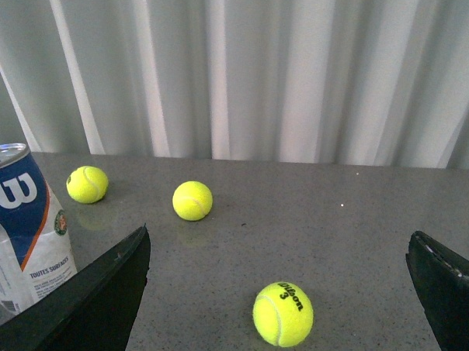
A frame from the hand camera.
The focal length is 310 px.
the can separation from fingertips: 0.296 m
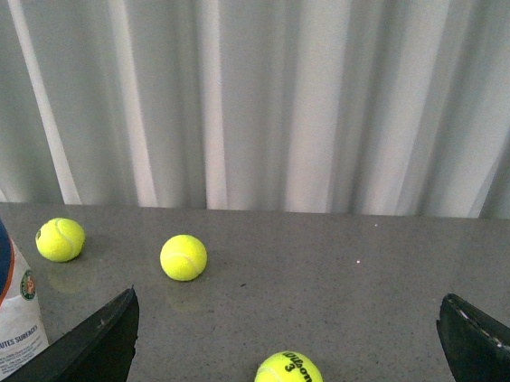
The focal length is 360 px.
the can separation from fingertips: 0.287 m
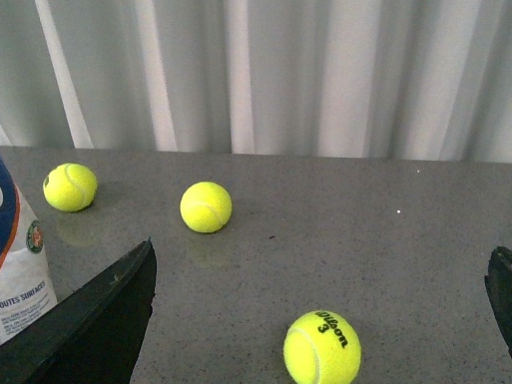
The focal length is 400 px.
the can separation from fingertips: 0.286 m
